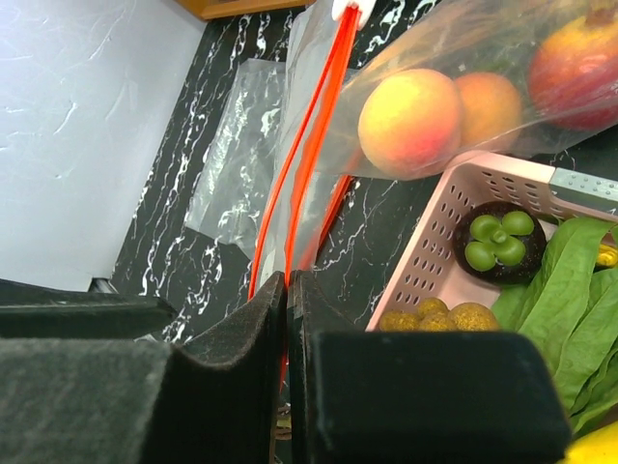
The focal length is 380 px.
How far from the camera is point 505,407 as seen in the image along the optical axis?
3.0 centimetres

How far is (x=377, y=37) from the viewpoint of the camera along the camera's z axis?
440 millimetres

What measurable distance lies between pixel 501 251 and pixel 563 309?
5.0 centimetres

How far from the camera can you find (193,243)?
568 millimetres

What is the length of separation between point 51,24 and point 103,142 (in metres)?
0.180

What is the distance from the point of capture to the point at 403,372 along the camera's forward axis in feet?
0.104

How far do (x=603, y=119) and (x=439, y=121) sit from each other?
0.109 metres

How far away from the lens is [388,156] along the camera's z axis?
0.256 m

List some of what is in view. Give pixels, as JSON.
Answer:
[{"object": "clear plastic zip-top bag", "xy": [389, 51]}]

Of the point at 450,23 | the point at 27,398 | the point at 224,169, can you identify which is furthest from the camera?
the point at 224,169

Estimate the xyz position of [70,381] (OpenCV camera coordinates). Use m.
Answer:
(-0.020, 0.012, 0.031)

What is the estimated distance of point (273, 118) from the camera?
51.7cm

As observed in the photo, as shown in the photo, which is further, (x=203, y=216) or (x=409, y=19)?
(x=203, y=216)

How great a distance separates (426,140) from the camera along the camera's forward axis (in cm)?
24.5

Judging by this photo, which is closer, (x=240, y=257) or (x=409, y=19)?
(x=409, y=19)

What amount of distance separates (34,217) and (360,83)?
24.59 inches

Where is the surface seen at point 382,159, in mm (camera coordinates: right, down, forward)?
(50, -52, 260)

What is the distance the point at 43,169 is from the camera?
1.970ft
